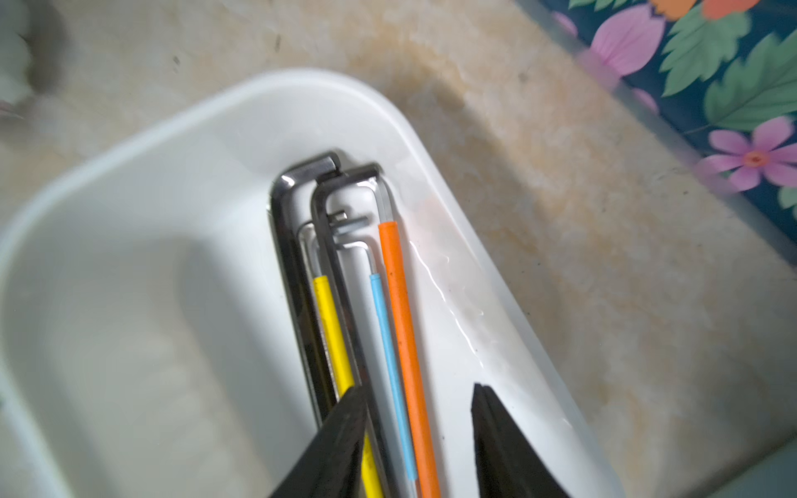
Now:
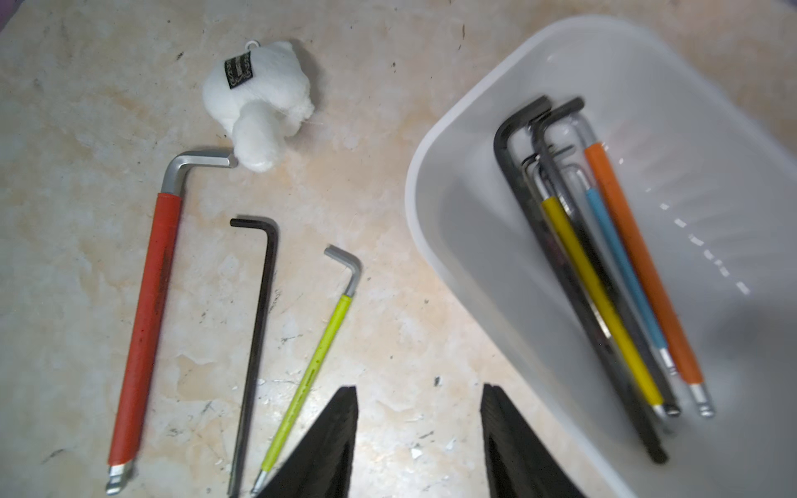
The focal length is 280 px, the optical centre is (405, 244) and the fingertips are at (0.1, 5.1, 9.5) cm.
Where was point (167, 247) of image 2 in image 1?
out of view
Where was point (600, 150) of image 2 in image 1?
[393, 230]
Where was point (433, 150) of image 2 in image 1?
[92, 194]
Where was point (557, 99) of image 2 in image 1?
[355, 158]
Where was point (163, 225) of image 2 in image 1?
out of view
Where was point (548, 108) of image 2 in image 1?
[335, 166]
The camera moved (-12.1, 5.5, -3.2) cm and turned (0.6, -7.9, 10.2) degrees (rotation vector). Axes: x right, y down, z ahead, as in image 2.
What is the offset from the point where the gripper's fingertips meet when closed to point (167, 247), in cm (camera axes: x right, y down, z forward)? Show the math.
Same point in image 1: out of view, so can't triangulate
Depth by eye ≈ 20.7 cm
Right of the camera = (x - centre x) × depth / focal length = (167 - 405) × 20.7 / 280 = -17.6 cm
Down from the camera = (y - centre y) × depth / focal length = (247 - 244) × 20.7 / 280 = 0.2 cm
Offset = (right, down, depth) - fingertips = (-17.6, 0.2, 20.7) - (0.1, 5.1, 9.5) = (-17.7, -4.9, 11.2) cm
Between the fingers? no
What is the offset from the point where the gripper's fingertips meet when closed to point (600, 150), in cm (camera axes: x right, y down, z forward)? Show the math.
Same point in image 1: (393, 230)
Lens distortion: small
With the camera's turn undone = (393, 230) rotated by (-0.6, 7.9, -10.2) degrees = (429, 232)
Parallax in x = 429 - 600 = -171 px
Pixels from centre = 429 - 405 = 24 px
Depth = (focal length × move right - pixels from centre × move ahead) / parallax = (280 × (-12.1) - 24 × (-3.2)) / (-171) = (-3388 - (-76.8)) / (-171) = -3311.2 / (-171) = 19.4 cm
Right of the camera ≈ 13.5 cm
Down from the camera ≈ -6.1 cm
Offset = (right, down, depth) - fingertips = (13.5, -6.1, 19.4) - (0.1, 5.1, 9.5) = (13.4, -11.2, 9.9) cm
Between the fingers? no
